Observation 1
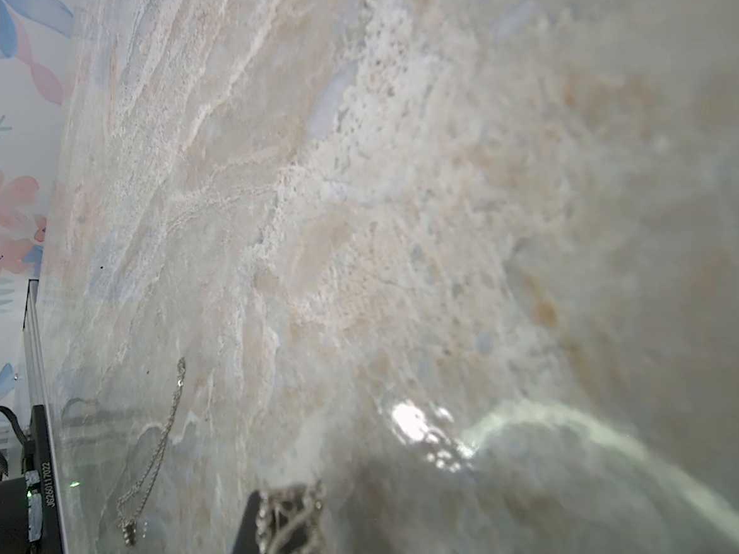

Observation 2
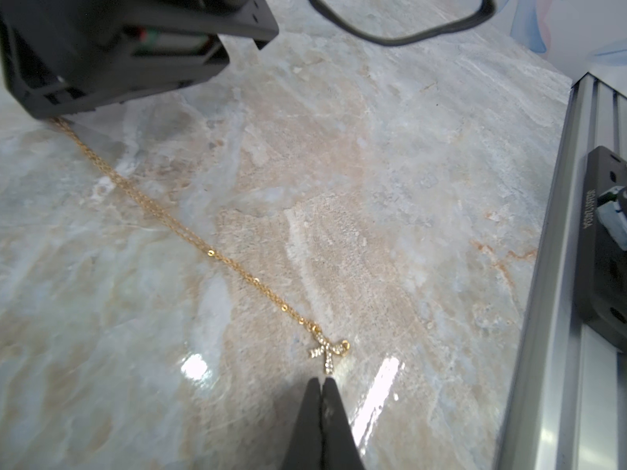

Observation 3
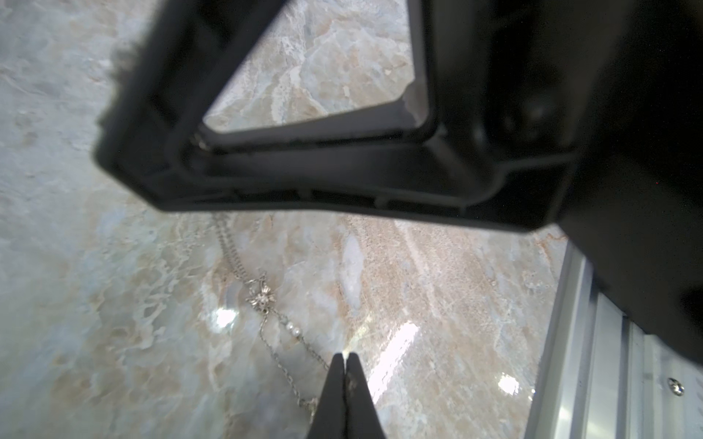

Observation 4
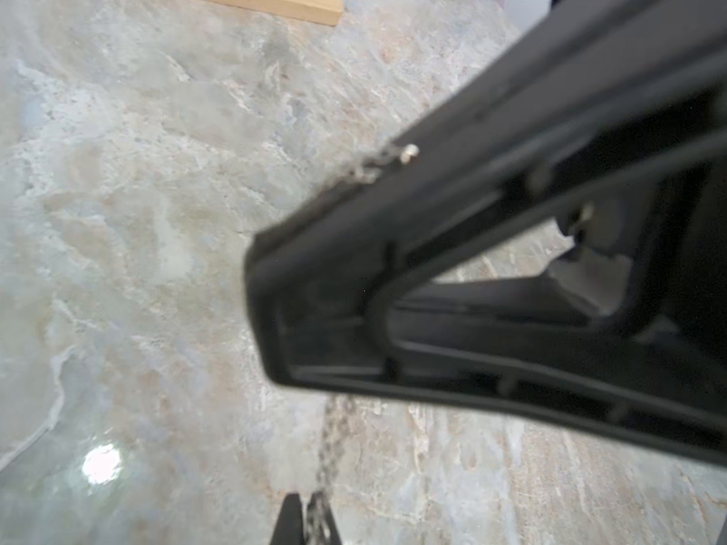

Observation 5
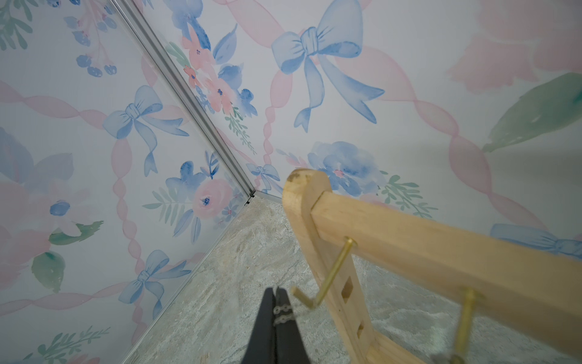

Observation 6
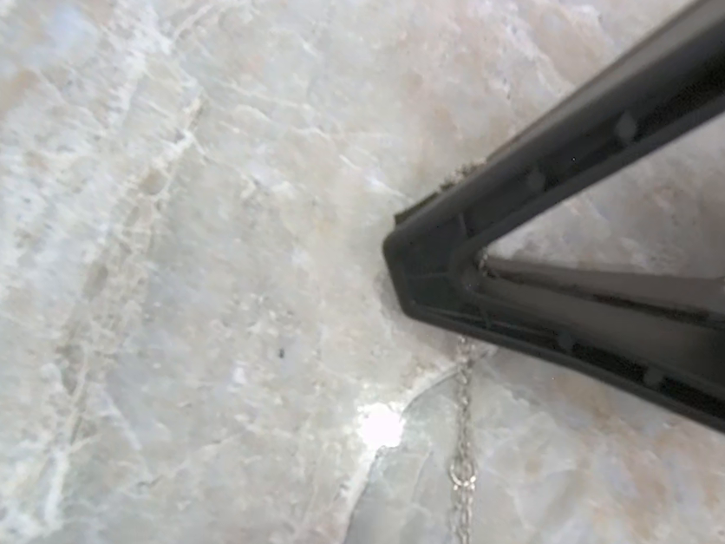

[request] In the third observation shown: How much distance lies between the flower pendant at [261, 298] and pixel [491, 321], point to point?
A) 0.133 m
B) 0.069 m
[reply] A
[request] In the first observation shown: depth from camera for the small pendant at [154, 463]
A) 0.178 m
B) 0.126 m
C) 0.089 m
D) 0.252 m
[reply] A
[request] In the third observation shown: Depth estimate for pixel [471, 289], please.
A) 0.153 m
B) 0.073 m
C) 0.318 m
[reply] A
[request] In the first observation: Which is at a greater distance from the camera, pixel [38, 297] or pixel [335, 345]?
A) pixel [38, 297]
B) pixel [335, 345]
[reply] A
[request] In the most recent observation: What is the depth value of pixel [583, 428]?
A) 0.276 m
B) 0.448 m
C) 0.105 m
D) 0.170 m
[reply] C
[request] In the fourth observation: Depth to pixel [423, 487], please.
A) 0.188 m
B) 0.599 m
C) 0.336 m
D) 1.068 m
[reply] A
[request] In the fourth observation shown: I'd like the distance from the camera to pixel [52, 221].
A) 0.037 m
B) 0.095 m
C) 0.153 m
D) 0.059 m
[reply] C
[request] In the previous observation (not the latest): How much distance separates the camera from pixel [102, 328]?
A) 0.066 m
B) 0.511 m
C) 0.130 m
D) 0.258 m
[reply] B
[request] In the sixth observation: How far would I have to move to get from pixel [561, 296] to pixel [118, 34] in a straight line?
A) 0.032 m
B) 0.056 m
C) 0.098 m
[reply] C
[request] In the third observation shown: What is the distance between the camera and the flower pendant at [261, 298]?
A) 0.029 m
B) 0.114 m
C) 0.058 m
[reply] B
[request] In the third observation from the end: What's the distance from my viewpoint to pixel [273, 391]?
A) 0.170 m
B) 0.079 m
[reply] A
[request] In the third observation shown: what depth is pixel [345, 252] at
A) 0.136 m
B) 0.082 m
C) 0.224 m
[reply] A
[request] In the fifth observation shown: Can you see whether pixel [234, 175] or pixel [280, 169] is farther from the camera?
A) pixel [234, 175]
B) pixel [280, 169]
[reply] A
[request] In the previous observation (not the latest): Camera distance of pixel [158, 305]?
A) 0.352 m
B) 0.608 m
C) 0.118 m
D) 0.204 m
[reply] B
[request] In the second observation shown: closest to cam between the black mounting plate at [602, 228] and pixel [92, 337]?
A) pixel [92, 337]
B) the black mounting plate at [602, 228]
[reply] A
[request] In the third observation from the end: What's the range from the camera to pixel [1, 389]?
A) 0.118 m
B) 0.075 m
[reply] A
